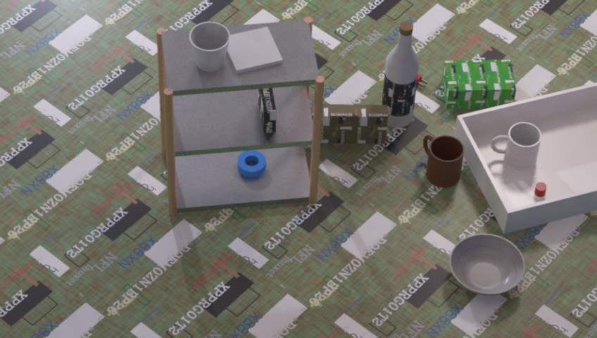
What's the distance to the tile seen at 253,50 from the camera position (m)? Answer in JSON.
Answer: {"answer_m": 3.78}
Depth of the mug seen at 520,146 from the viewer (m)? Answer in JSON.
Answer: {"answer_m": 4.07}
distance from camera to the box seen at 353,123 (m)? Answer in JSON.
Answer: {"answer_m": 4.12}
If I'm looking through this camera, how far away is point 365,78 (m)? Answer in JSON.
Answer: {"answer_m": 4.30}
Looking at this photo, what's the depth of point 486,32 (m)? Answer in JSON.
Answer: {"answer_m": 4.42}
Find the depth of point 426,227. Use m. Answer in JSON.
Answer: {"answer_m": 4.02}
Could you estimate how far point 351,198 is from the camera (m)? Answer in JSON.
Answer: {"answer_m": 4.07}
